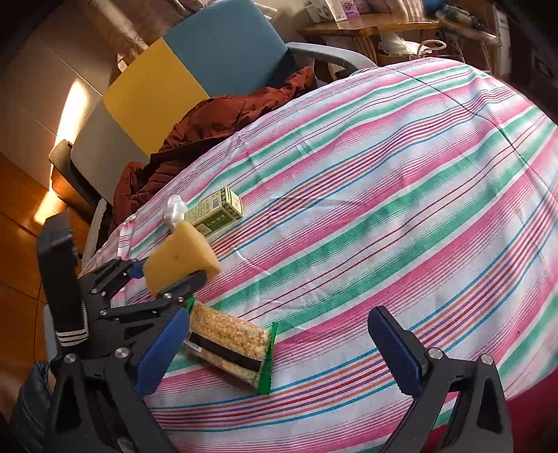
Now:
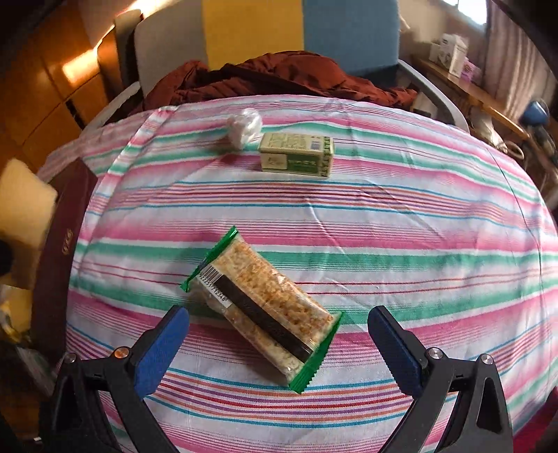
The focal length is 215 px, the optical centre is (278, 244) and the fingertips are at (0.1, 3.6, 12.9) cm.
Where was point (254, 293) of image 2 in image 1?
[212, 335]
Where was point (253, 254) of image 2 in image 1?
[205, 310]
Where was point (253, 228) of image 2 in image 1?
[206, 289]
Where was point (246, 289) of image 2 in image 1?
[206, 335]
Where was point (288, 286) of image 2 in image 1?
[229, 322]
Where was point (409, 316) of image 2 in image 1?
[345, 298]
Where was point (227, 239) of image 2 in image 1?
[190, 306]
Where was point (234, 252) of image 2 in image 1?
[195, 313]
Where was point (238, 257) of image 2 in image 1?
[197, 316]
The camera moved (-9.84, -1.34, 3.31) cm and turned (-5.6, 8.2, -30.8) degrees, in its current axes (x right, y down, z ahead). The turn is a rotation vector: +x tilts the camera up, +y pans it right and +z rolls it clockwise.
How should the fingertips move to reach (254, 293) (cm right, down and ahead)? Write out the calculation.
Match in image 1: (212, 335)
Lens distortion: too large to triangulate
Depth by eye: about 13.5 cm
Right of the camera = (x - centre x) * depth / focal length = (254 - 278) * 13.5 / 215 = -1.5 cm
Down from the camera = (y - centre y) * depth / focal length = (293 - 244) * 13.5 / 215 = 3.1 cm
Offset = (right, down, depth) - fingertips = (-1.5, 3.1, 13.5) - (0.1, 3.6, 12.9) = (-1.6, -0.5, 0.6) cm
If I closed now, would that point be between the fingertips? maybe
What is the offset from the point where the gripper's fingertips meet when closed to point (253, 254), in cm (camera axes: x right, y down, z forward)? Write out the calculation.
Match in image 1: (205, 310)
Lens distortion: too large to triangulate
Depth by eye: about 15.1 cm
Right of the camera = (x - centre x) * depth / focal length = (253 - 278) * 15.1 / 215 = -1.8 cm
Down from the camera = (y - centre y) * depth / focal length = (254 - 244) * 15.1 / 215 = 0.7 cm
Offset = (right, down, depth) - fingertips = (-1.8, 0.7, 15.1) - (0.1, 3.6, 12.9) = (-1.9, -2.9, 2.2) cm
If I closed now, would that point be between the fingertips? no
